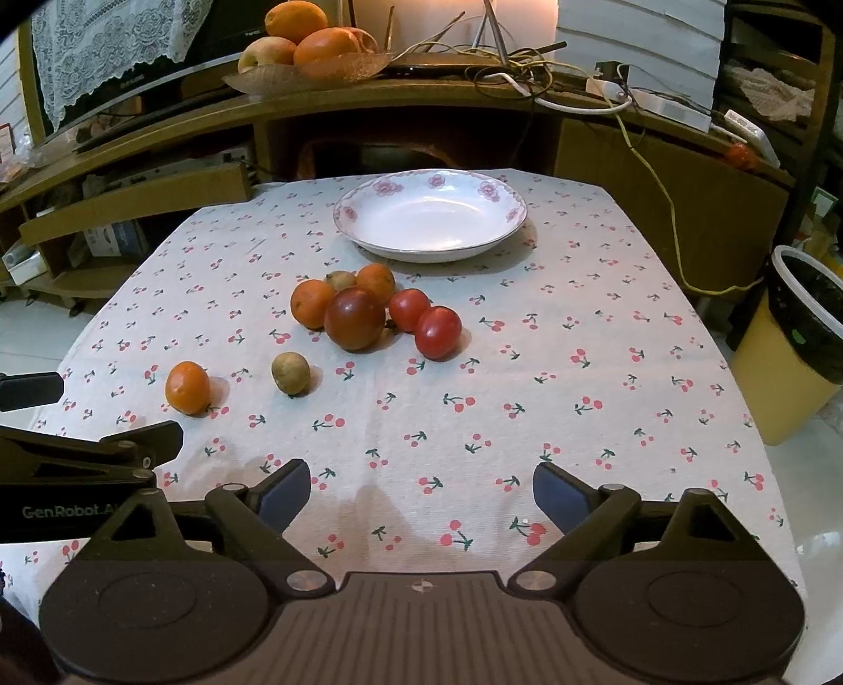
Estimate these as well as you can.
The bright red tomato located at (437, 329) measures 3 cm across.
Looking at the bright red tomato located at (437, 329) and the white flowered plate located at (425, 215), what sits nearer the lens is the bright red tomato.
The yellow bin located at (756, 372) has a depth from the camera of 47 cm.
